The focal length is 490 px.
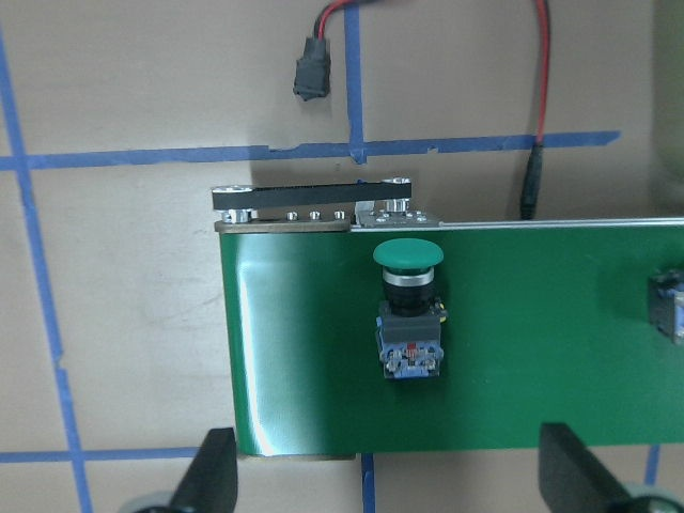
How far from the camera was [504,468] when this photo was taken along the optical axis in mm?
419

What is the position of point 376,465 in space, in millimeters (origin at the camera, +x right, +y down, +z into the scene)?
(25, 177, 417)

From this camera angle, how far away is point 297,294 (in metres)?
0.298

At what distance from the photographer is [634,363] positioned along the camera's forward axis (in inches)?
12.24

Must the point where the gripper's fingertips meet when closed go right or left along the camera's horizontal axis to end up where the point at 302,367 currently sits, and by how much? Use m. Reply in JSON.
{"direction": "left", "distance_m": 0.039}

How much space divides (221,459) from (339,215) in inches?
7.57

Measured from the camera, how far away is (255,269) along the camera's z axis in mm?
296

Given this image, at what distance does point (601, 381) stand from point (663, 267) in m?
0.079

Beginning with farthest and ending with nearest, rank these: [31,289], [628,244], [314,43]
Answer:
[31,289] → [314,43] → [628,244]

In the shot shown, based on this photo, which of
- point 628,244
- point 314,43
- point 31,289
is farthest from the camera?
point 31,289

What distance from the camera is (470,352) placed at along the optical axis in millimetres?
307

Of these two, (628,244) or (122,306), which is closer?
(628,244)

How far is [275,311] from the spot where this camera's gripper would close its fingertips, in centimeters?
15.3

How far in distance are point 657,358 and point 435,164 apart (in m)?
0.193

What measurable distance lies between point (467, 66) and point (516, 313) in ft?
0.571

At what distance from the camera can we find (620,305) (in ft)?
0.991

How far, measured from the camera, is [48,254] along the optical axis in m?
0.373

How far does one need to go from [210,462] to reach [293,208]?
204 millimetres

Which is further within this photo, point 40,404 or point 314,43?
point 40,404

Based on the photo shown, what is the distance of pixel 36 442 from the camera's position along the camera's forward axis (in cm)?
40.9

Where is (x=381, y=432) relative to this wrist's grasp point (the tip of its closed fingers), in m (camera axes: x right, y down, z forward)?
(0.010, 0.055, 0.157)

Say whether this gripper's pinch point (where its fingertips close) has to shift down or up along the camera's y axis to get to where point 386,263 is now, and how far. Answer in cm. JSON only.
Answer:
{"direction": "up", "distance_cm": 5.4}

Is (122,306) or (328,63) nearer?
(328,63)

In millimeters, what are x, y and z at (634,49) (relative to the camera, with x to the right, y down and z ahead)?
(200, -144, 343)

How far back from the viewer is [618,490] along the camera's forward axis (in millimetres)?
111

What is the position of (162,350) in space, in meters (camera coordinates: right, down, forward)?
(-0.145, 0.075, 0.391)

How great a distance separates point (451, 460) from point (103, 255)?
32.6cm
